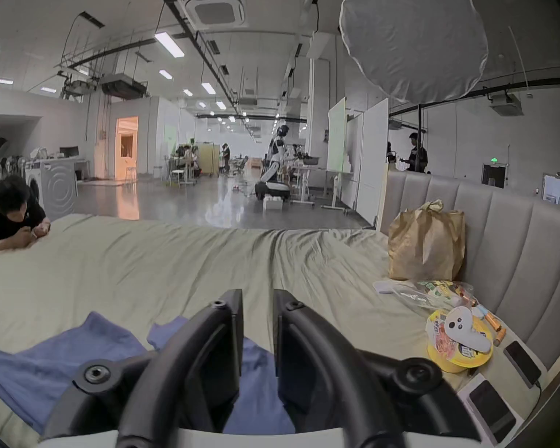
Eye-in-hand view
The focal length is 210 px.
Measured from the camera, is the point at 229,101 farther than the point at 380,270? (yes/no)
yes

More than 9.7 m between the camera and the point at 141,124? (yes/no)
no

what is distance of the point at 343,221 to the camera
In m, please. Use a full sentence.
As far as I can tell, the point at 343,221 is 3.17 m from the camera.

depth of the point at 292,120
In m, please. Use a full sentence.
From where the picture was taken, the point at 292,120 is about 6.49 m away.

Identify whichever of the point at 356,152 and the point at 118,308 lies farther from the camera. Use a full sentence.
Of the point at 356,152 and the point at 118,308, the one farther from the camera is the point at 356,152.

